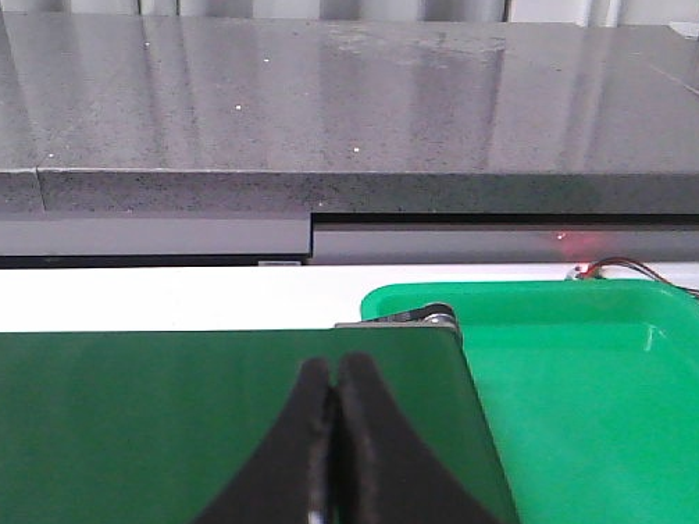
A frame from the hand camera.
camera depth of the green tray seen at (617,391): 48.6 centimeters.
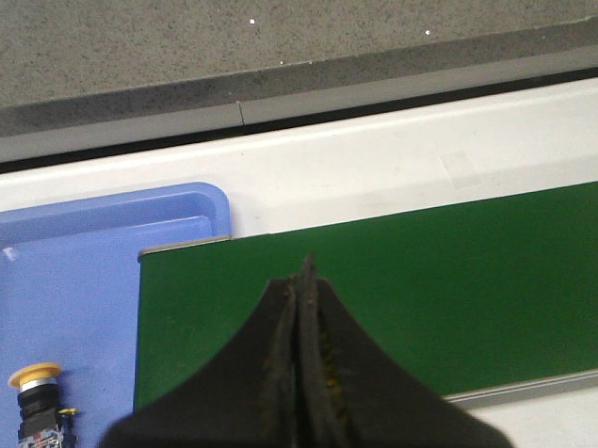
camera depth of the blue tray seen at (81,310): 43.5 centimeters.
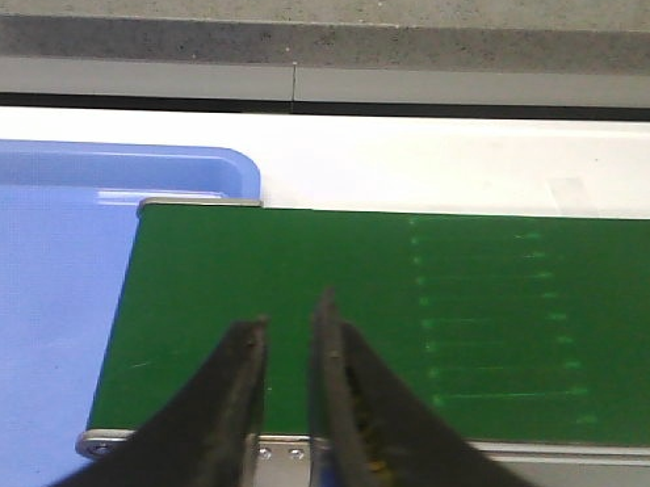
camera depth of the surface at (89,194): 49.3 centimeters.
